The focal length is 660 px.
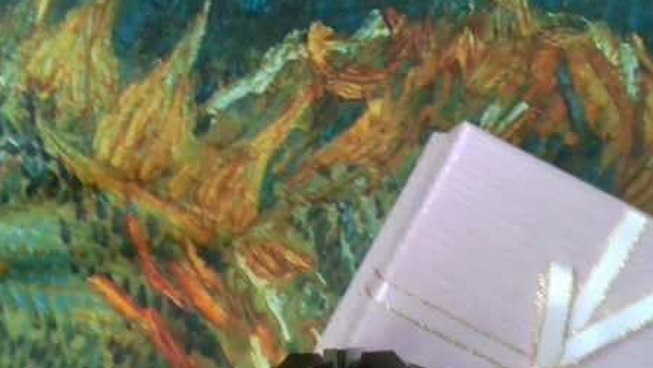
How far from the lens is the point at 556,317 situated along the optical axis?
10.43 inches

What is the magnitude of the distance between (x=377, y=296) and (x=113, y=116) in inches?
5.79

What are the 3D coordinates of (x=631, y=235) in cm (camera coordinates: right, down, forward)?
(12.5, 2.1, 26.7)

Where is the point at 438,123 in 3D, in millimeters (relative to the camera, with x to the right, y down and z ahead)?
(55, -30, 325)

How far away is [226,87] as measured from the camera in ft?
1.025

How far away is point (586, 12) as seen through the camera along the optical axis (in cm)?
33.1

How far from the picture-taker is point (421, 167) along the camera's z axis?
30.8 centimetres

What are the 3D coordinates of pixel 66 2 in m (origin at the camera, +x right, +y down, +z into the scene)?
(-0.115, -0.081, 0.299)

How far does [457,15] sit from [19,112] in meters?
0.208

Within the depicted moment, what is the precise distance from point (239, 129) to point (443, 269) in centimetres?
11.8

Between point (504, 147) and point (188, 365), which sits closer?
point (504, 147)

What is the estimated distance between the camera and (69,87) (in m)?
0.303

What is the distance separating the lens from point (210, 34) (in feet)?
1.014

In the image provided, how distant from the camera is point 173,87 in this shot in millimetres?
310

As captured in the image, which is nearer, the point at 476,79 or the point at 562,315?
the point at 562,315

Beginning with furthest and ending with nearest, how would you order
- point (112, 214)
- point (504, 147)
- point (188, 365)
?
point (188, 365), point (112, 214), point (504, 147)

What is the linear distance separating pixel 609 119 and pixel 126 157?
0.242m

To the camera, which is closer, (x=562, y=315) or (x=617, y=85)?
(x=562, y=315)

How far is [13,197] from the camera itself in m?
0.302

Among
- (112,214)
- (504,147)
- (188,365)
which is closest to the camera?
(504,147)

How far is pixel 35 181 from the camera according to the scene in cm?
30.4

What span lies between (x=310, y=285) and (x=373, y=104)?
9.4 cm

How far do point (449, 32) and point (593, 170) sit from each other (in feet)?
0.350
